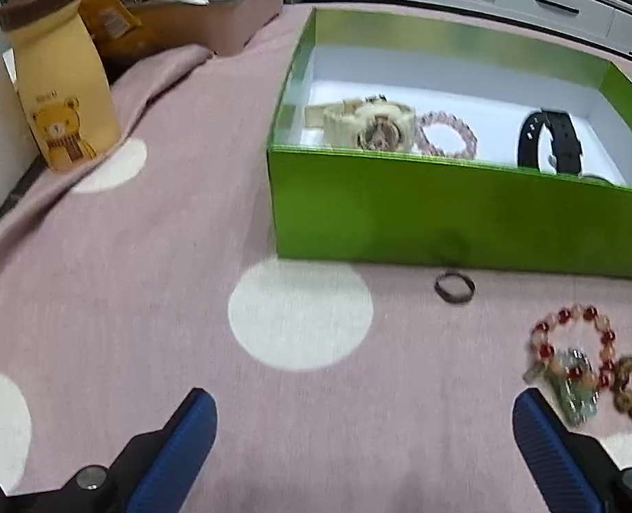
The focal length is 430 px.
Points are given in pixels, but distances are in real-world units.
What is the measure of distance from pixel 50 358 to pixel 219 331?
0.10 metres

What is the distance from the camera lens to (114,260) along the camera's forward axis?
0.23 meters

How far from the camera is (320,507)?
14.9cm

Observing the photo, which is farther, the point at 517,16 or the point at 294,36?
the point at 517,16

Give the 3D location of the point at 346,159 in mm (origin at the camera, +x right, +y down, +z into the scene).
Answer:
(12, -41, 174)

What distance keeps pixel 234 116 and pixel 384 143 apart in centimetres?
12.8

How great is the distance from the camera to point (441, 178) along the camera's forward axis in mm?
176

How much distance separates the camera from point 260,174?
27.4 centimetres

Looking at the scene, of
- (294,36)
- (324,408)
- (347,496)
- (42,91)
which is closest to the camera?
(347,496)

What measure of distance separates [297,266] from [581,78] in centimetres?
31.4

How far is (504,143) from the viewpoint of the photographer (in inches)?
11.96

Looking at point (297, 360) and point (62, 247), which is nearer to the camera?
point (297, 360)

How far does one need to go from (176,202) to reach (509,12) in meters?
1.90

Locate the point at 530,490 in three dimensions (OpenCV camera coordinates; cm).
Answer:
(9.2, 10.3, 14.7)

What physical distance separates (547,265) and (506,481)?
0.12m

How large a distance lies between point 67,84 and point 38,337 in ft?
0.55

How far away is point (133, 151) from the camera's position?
293mm

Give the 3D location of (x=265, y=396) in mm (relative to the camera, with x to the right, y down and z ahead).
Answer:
(-23, 61, 180)

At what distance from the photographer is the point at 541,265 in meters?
0.22

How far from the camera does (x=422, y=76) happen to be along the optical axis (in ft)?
1.11

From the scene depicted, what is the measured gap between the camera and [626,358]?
18.0 centimetres

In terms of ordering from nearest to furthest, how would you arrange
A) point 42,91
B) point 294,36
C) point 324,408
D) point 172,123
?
1. point 324,408
2. point 42,91
3. point 172,123
4. point 294,36

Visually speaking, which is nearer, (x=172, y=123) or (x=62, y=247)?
(x=62, y=247)
